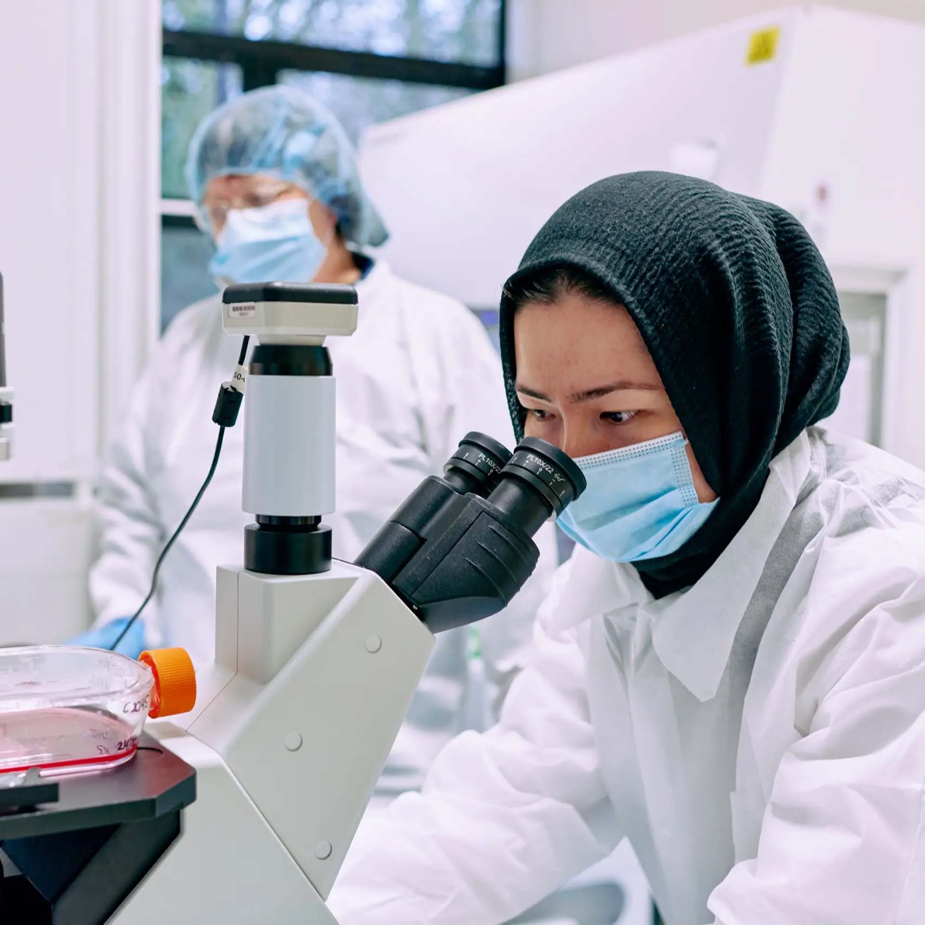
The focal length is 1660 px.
Am I right that the black knitted hijab is wider than 0.35 m? Answer: No
what's the real distance the window frame at <327, 61> to the black knitted hijab at <704, 327>
Round it. Answer: roughly 2.7 m
depth from camera for the black cable at <198, 495>
Round it. Answer: Around 1.1 m.
Looking at this photo, what's the depth of the black knitted hijab? Round it. Answer: That's 1.3 m.
